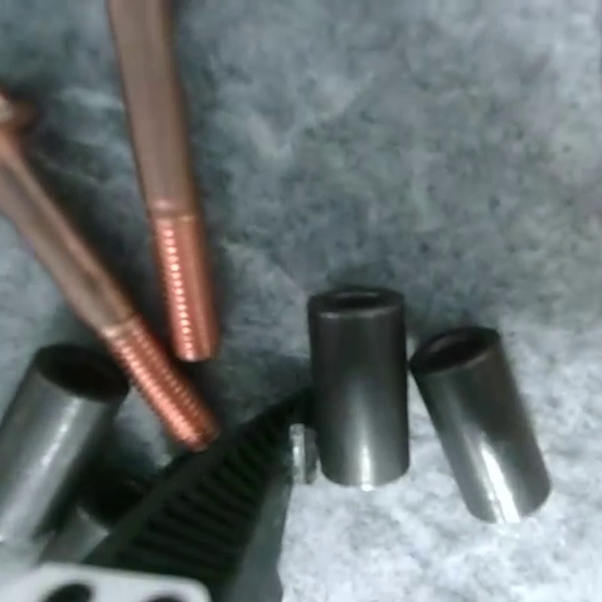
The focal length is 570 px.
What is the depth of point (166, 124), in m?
0.081
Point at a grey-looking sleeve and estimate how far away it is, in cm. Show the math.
Location: (47, 441)
Edges: (1, 423), (89, 468)
Size in the image = √((89 − 1)² + (468 − 423)²) = 99 px
True size ≈ 1.6 cm
Distance = focal length × true size ÷ size in the image = 570 × 1.6 ÷ 99 = 9.2 cm
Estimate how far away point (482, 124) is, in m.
0.088
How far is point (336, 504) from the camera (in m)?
0.111
